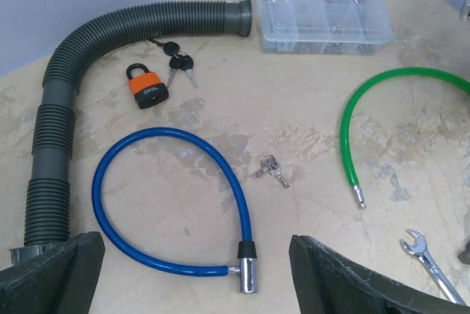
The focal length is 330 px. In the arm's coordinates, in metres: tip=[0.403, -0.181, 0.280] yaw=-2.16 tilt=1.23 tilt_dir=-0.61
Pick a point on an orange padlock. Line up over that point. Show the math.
Orange padlock: at (149, 91)
Spot straight below the gripper: (189, 291)
Offset right in the picture ≈ -0.062 m
Offset up in the picture ≈ 0.256 m
Picture right, in the arm's axes = (cos(yaw), sin(yaw)) = (cos(-2.16), sin(-2.16)) = (-0.556, -0.831)
Picture up, in the arm's axes = (-sin(yaw), cos(yaw)) = (0.831, -0.556)
Move = offset right × picture right + offset up × picture up = -0.062 × (-0.556, -0.831) + 0.256 × (0.831, -0.556) = (0.247, -0.091) m
New position = tip + move = (0.403, -0.181) + (0.247, -0.091) = (0.650, -0.272) m
Length of the move = √(0.247² + (-0.091)²) = 0.263 m
Lined up before the move (within 0.02 m)? 0.263 ≥ 0.02, so no
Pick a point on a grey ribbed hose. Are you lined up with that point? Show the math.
Grey ribbed hose: at (136, 23)
Spot straight below the gripper: (189, 291)
Offset right in the picture ≈ -0.088 m
Offset up in the picture ≈ 0.365 m
Picture right, in the arm's axes = (cos(yaw), sin(yaw)) = (cos(-2.16), sin(-2.16)) = (-0.556, -0.831)
Picture up, in the arm's axes = (-sin(yaw), cos(yaw)) = (0.831, -0.556)
Move = offset right × picture right + offset up × picture up = -0.088 × (-0.556, -0.831) + 0.365 × (0.831, -0.556) = (0.352, -0.130) m
New position = tip + move = (0.403, -0.181) + (0.352, -0.130) = (0.755, -0.311) m
Length of the move = √(0.352² + (-0.130)²) = 0.375 m
Lined up (within 0.02 m)? 0.375 ≥ 0.02, so no
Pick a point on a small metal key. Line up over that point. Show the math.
Small metal key: at (269, 166)
Spot straight below the gripper: (189, 291)
Offset right in the picture ≈ 0.105 m
Offset up in the picture ≈ 0.163 m
Picture right, in the arm's axes = (cos(yaw), sin(yaw)) = (cos(-2.16), sin(-2.16)) = (-0.556, -0.831)
Picture up, in the arm's axes = (-sin(yaw), cos(yaw)) = (0.831, -0.556)
Move = offset right × picture right + offset up × picture up = 0.105 × (-0.556, -0.831) + 0.163 × (0.831, -0.556) = (0.077, -0.178) m
New position = tip + move = (0.403, -0.181) + (0.077, -0.178) = (0.480, -0.359) m
Length of the move = √(0.077² + (-0.178)²) = 0.194 m
Lined up before the move (within 0.02 m)? 0.194 ≥ 0.02, so no
